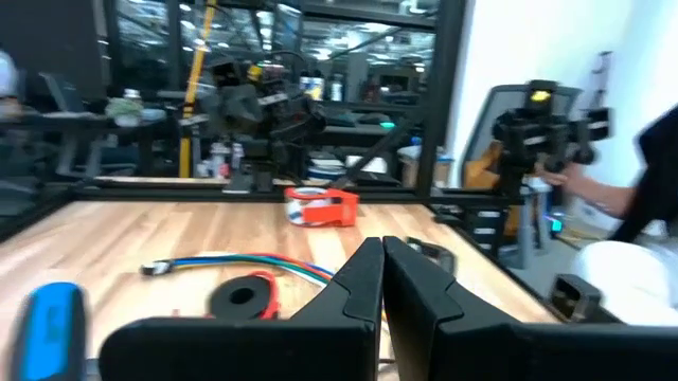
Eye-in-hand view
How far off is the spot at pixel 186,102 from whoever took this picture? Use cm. Approx. 106.8cm
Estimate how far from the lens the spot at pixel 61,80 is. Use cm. Approx. 245.0cm
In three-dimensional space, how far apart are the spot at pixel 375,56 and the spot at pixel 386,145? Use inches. Approx. 134.3in
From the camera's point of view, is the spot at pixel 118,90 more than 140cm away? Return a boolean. True
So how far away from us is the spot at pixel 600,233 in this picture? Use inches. Approx. 114.0in
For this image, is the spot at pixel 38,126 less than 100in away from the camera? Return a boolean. True
